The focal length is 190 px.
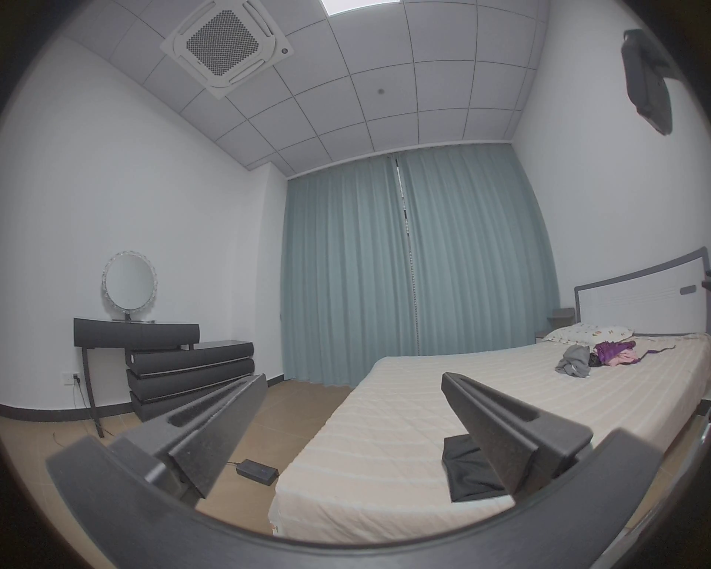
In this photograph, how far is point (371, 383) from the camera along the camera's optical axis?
3.257 feet

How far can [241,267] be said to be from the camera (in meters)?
2.099

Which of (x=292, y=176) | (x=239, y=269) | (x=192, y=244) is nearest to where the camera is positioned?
(x=192, y=244)

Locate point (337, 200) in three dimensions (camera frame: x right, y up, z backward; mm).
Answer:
(-217, 1101, -2386)

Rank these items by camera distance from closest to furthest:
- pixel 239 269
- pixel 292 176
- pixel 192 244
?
pixel 192 244, pixel 239 269, pixel 292 176

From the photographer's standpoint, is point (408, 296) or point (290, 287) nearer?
point (408, 296)

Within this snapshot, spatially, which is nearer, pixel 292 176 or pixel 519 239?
pixel 519 239

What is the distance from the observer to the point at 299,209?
253.8 cm

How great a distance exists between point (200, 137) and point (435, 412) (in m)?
3.205

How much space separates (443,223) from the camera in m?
1.961

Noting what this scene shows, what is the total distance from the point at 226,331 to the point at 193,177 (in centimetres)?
178.6

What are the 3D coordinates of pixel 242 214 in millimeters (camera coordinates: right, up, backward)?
(-1488, 936, -2245)

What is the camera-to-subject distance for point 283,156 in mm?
2235

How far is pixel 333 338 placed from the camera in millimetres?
2136

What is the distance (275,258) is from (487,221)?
258.9 cm

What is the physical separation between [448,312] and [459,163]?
6.063 ft

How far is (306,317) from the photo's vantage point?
89.39 inches

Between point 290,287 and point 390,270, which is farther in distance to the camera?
point 290,287

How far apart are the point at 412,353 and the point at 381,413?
4.392ft

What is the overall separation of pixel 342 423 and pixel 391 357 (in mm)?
1166

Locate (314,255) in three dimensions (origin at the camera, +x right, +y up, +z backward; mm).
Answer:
(-498, 367, -2355)

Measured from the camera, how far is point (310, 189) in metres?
2.548

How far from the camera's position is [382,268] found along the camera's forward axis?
2.090 meters
